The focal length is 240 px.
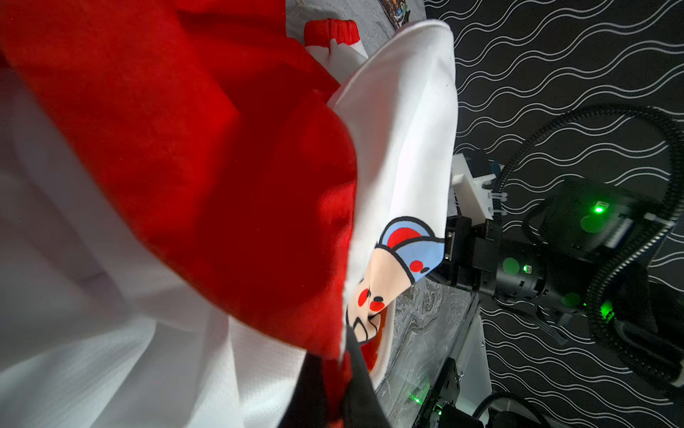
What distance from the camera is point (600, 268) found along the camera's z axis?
206 millimetres

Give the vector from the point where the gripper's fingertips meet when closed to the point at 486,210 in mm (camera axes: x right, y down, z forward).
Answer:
(152, -43, 146)

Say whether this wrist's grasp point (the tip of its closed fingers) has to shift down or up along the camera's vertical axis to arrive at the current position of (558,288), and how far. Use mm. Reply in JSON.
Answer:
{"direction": "down", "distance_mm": 25}

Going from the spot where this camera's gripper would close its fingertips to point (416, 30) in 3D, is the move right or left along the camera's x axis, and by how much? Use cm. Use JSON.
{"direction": "right", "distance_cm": 4.3}

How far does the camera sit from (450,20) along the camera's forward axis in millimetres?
480

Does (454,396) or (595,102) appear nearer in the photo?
(595,102)

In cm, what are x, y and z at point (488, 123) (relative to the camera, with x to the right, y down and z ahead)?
(30.6, -14.6, 48.0)

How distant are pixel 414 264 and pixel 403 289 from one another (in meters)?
0.02

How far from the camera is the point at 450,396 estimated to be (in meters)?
0.41

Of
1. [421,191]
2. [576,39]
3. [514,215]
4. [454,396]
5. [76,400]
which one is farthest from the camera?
[514,215]

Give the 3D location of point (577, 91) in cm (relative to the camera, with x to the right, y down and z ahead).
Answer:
(38.8, -16.5, 38.3)

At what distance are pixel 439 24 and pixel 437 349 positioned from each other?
455mm

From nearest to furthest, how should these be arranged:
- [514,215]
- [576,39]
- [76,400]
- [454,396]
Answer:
[76,400], [576,39], [454,396], [514,215]

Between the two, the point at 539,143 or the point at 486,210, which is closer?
the point at 486,210

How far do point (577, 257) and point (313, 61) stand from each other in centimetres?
28.4

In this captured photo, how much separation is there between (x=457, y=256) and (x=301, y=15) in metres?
0.27

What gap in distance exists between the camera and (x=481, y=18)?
44.4 centimetres

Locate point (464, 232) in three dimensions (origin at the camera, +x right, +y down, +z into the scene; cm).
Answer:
(12.7, 2.8, 23.8)

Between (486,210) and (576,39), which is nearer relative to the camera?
(486,210)

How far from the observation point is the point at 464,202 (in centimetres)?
25.9

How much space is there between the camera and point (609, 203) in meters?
0.20

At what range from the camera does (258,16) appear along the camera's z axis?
0.638 feet

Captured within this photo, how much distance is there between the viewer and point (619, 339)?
0.20 m

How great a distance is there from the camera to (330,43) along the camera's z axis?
0.737 ft

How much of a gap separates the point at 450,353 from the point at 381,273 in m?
0.41

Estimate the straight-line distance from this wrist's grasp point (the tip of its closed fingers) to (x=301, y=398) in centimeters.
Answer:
3.9

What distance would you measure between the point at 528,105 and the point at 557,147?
0.09 meters
